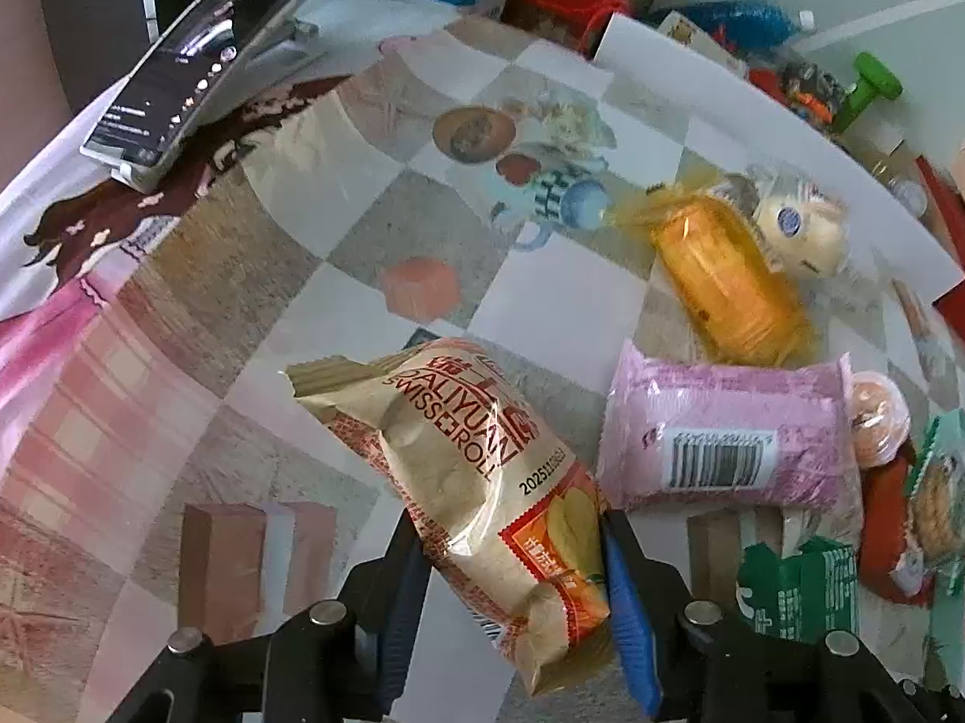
Where would the stand at pixel column 147, row 173 land, top or bottom, once the image is given a quarter-turn clockwise?
Answer:
Top.
If this image were shown on a transparent display and viewed from its front, is the beige Swiss roll packet at pixel column 464, row 486 to the left or right of the pink packet at pixel column 733, row 441?
Answer:
Left.
Would the NumPy slice img[:, :img.shape[1] // 2] include the orange packet at pixel column 733, row 281?
Answer:
No.
Someone faces the lens and wants the pink packet at pixel column 733, row 441. Starting from the beige Swiss roll packet at pixel column 464, row 486, which way should they reach, their right or left?
Answer:
Left.
